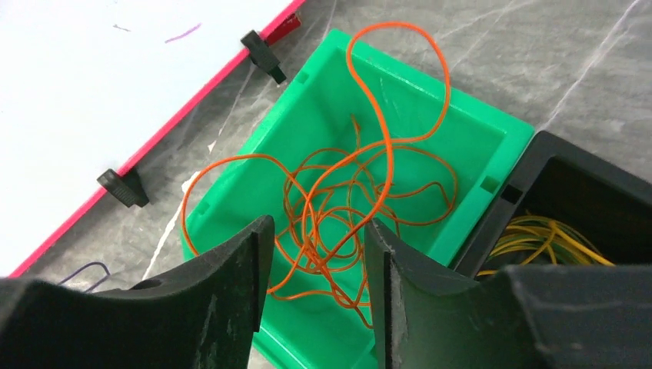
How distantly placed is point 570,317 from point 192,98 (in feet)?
0.891

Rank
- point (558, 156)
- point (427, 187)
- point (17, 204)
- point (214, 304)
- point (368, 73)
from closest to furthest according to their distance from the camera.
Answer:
1. point (214, 304)
2. point (558, 156)
3. point (368, 73)
4. point (427, 187)
5. point (17, 204)

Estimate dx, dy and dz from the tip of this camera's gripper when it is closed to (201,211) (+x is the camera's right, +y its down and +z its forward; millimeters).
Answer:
(-63, -4, 27)

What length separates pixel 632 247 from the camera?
0.169 m

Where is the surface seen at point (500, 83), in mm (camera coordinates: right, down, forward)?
(124, -73, 244)

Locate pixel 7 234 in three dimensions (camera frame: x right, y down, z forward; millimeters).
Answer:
(-255, 41, 260)

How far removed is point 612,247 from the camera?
0.592ft

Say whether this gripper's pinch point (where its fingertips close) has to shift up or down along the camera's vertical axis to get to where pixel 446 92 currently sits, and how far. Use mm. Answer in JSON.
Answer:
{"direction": "up", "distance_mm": 63}

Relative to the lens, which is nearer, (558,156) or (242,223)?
(558,156)

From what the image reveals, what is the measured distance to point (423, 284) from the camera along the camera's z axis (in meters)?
0.072

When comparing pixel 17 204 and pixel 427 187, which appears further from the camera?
pixel 17 204

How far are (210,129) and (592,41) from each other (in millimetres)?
302

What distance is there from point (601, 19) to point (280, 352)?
315 mm

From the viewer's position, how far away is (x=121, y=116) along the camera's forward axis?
0.250 metres

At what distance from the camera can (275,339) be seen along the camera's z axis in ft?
0.607

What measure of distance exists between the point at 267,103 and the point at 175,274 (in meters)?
0.217

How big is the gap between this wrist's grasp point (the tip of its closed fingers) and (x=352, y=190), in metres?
0.095

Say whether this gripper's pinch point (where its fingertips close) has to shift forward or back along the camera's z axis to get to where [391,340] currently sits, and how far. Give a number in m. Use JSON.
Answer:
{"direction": "back", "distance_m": 0.066}

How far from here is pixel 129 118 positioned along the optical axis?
251 millimetres

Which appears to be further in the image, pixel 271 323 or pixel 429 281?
pixel 271 323

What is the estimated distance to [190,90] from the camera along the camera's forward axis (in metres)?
0.254

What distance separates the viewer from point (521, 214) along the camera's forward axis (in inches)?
7.82

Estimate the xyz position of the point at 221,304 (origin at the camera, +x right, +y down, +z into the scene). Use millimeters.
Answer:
(-26, 29, 79)

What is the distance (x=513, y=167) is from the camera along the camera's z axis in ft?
0.500

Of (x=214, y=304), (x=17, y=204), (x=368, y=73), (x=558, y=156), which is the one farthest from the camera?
(x=17, y=204)

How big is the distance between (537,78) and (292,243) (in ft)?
0.698
